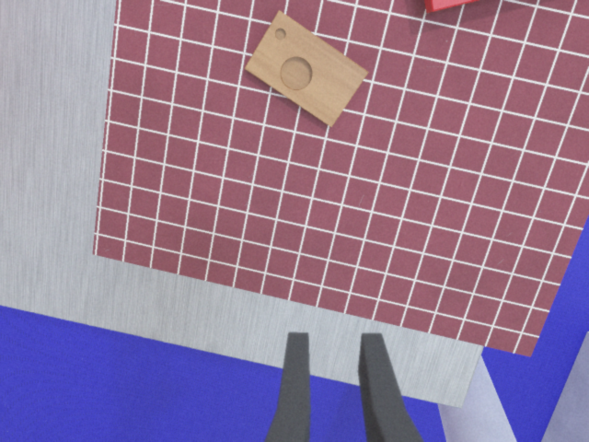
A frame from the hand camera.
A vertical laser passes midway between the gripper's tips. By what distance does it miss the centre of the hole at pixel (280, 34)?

~87 mm

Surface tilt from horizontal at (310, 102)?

~0 deg

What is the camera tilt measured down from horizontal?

~71 deg

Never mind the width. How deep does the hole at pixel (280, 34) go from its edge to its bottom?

~4 mm

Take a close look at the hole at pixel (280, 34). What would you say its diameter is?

~7 mm

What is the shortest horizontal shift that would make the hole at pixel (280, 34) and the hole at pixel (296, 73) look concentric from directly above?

~27 mm

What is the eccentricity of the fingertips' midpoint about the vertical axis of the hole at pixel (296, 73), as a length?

~60 mm

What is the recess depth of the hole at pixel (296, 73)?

~6 mm

